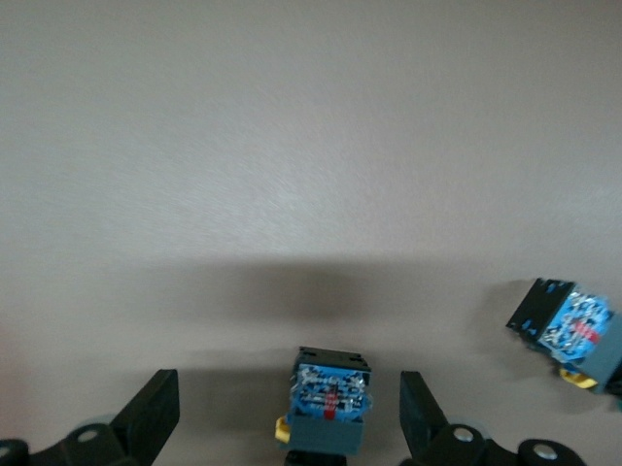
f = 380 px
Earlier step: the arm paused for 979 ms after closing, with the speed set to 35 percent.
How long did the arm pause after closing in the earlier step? 979 ms
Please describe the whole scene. Two small, blocky objects with blue patterned sections and touches of red, yellow and black lie on a plain greyish surface. One is at the bottom centre between two black gripper fingers, and the other is tilted at the right edge. The rest of the surface is empty apart from some soft shadows.
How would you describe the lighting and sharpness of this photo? Dim and slightly soft
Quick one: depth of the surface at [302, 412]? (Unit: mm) 168
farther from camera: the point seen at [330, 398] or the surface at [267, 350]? surface at [267, 350]
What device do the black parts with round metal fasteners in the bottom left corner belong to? Gripper
